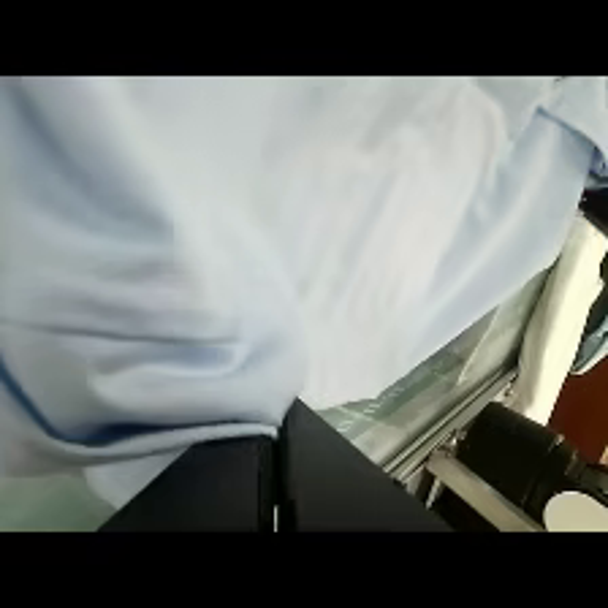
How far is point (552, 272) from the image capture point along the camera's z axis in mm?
719

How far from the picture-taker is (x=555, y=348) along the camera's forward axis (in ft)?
2.501

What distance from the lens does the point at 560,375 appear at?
0.828 meters

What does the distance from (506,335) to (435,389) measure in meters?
0.171

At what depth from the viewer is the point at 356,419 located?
0.429 m

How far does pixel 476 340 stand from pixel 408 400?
5.23 inches

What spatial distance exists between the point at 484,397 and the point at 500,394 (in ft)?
0.199

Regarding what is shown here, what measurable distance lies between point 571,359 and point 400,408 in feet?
1.491

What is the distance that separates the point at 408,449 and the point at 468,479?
75 millimetres

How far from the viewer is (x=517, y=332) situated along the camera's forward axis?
2.350 ft

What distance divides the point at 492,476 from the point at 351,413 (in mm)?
236

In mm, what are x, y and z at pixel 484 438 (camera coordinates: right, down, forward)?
(190, 117, 618)

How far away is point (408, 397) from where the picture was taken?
502 millimetres

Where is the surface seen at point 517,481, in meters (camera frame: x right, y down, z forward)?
(0.206, 0.148, 0.575)

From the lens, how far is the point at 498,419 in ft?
2.094

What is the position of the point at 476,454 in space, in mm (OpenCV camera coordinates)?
(179, 130, 605)

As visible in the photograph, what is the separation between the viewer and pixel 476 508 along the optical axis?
1.879 ft

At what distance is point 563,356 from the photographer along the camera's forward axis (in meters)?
0.804
